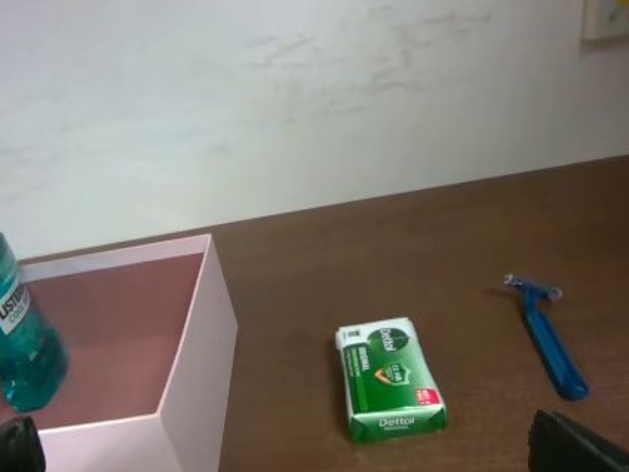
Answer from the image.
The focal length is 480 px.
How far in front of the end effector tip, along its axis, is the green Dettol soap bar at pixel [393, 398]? Around 15.9 cm to go.
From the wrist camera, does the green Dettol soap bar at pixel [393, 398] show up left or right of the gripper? From what I can see, right.
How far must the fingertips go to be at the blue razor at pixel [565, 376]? It's 27.8 cm.
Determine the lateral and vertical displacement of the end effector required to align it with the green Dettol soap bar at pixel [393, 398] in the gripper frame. Shift 7.2 cm to the right and 12.2 cm down.
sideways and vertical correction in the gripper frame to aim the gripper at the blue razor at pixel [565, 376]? To line the gripper up with the blue razor at pixel [565, 376] in its own frame, it should move 18.3 cm to the right and 11.7 cm down.
